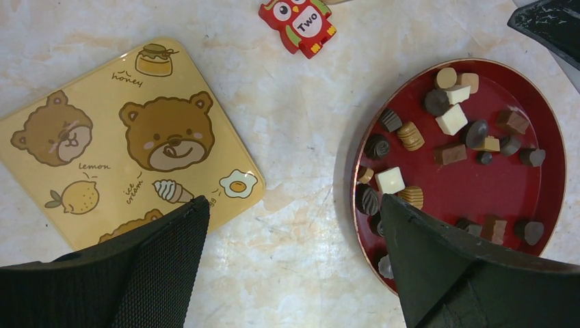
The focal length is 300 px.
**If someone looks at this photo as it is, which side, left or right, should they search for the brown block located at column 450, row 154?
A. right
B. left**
A

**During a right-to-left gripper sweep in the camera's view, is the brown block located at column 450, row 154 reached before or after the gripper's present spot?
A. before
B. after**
A

